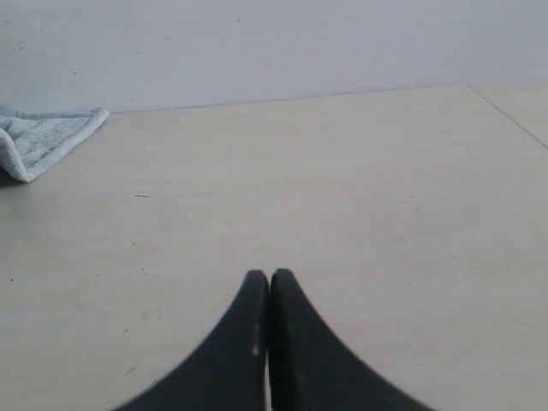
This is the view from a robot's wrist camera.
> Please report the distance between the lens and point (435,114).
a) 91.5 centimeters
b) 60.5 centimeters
b)
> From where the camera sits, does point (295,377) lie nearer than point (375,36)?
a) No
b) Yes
b)
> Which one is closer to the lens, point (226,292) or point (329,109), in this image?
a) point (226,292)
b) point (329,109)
a)
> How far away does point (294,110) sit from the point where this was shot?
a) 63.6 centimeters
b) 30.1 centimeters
a)
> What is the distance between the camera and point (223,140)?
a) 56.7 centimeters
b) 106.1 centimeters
a)
